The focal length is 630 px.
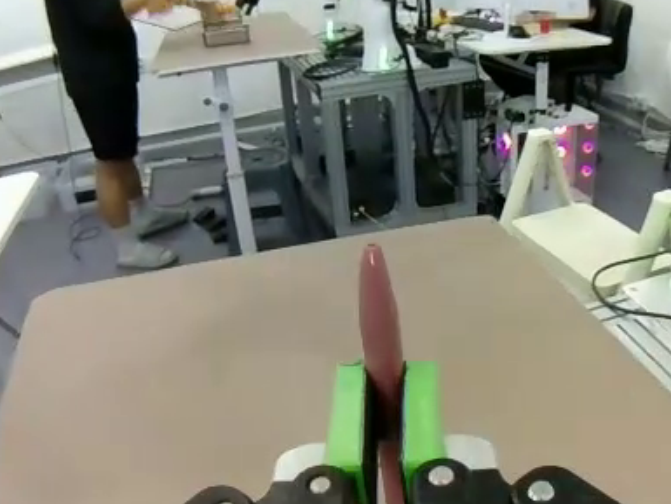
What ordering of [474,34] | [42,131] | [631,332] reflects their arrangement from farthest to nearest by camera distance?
[42,131] > [474,34] > [631,332]

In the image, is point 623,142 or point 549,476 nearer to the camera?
point 549,476

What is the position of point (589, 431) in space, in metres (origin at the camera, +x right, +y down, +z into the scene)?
(0.203, 0.147, 0.468)

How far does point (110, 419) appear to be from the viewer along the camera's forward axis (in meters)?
0.533

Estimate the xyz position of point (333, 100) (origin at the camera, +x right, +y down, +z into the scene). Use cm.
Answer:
(-1.0, -52.5, 215.5)

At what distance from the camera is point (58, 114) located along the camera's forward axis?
3.513 metres

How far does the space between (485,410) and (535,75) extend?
7.403ft

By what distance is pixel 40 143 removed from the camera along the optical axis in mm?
3564

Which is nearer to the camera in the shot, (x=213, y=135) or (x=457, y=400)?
(x=457, y=400)

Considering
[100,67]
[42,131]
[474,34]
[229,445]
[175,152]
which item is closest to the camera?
[229,445]

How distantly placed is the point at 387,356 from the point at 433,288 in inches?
21.43

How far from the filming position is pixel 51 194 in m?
3.543

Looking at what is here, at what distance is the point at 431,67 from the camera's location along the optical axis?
2.321 meters

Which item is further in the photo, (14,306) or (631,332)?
(14,306)

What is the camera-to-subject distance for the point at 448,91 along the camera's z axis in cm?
256.6

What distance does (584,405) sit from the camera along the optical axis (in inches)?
19.48

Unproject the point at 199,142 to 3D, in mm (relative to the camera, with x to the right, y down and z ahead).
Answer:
(-903, -718, 4075)

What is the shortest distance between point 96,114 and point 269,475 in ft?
6.893

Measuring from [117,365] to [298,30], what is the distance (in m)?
2.105

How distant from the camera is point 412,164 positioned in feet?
7.892

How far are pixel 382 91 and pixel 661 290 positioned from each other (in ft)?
5.082

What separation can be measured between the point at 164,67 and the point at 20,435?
179.0cm

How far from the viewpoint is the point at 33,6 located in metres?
3.325
